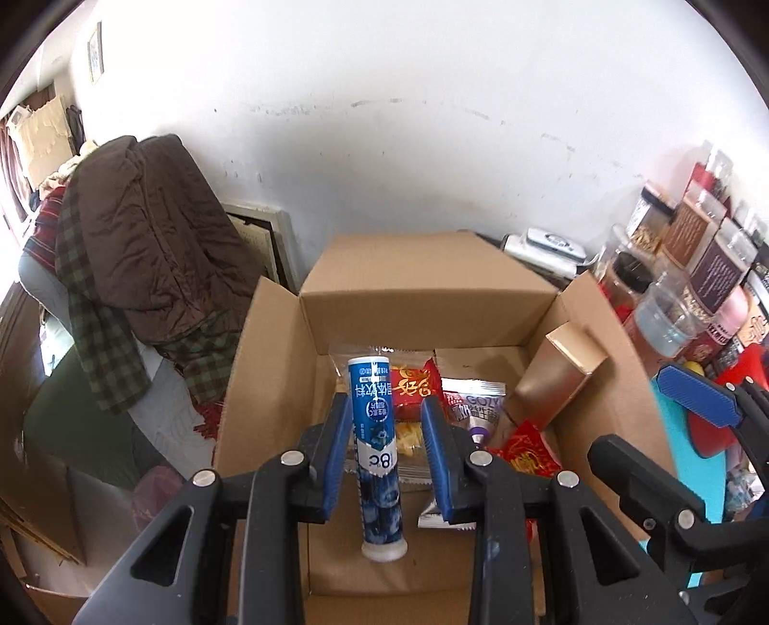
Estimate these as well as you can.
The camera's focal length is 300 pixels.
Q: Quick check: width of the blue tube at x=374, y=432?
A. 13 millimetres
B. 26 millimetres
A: B
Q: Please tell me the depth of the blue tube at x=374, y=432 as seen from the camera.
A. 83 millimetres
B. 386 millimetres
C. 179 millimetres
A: C
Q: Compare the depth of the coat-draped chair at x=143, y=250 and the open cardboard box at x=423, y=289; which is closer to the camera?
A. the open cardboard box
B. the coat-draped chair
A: A
